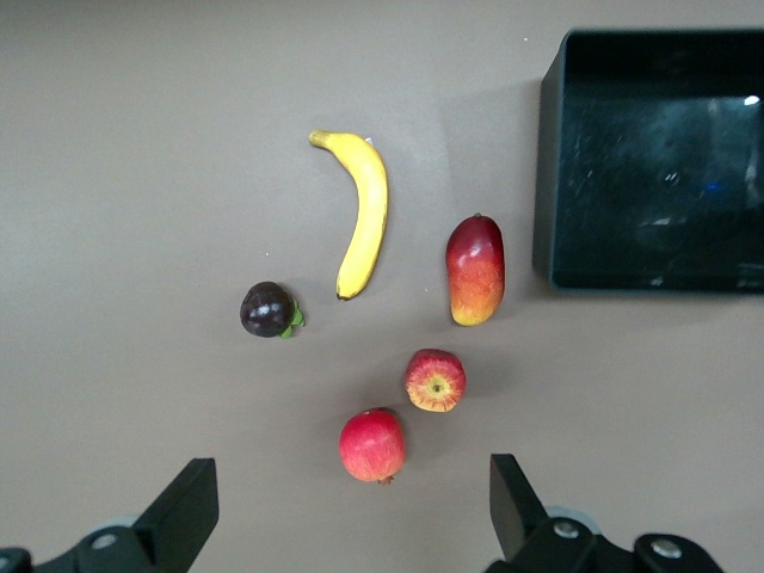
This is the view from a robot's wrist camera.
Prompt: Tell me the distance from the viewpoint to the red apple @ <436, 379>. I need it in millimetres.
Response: Around 495 mm

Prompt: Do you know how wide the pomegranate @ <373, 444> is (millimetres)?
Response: Around 73 mm

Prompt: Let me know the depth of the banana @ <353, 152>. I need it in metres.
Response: Around 0.500 m

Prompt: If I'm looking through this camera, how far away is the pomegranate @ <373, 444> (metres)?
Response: Around 0.510 m

